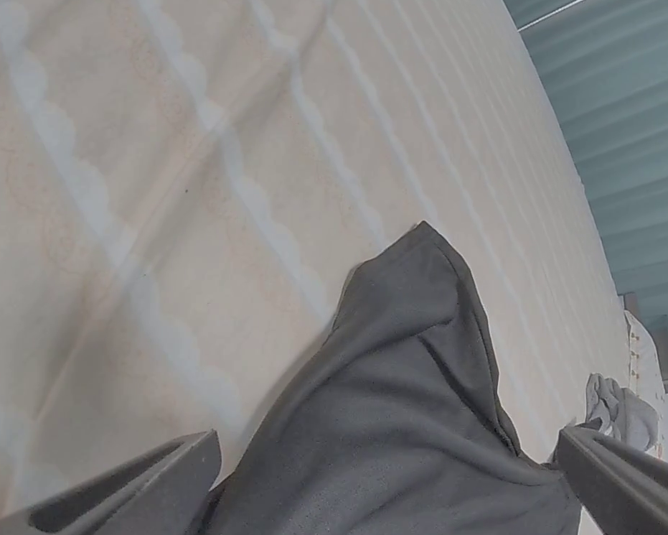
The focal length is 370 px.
Quick one: the surface at (417,100) or the surface at (449,388), which is farther out from the camera? surface at (417,100)
Quick one: the surface at (547,62) or the surface at (514,273), which is farther out from the camera? surface at (547,62)
Quick one: the surface at (595,80) or the surface at (133,238), which is farther out from the camera? surface at (595,80)
What's the camera's distance to the surface at (654,353)? In centimeters, please. A rough figure will do. Leave out the unit. 107
Between the surface at (654,353) and the surface at (417,100), how far is it? In centimeters, please. A rough figure will do. Leave out the unit. 143
how far between the surface at (595,80) and the surface at (547,62)
In centimeters, please. A rough figure will do. Leave out the unit. 20
